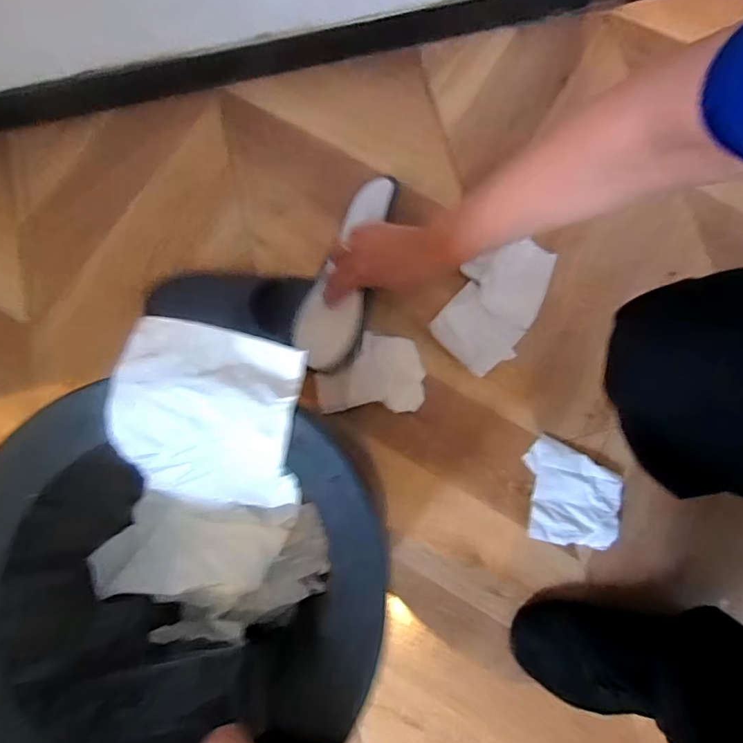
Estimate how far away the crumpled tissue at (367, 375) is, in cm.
57.0
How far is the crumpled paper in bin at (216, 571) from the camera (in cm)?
37.8
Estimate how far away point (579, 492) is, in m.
0.544
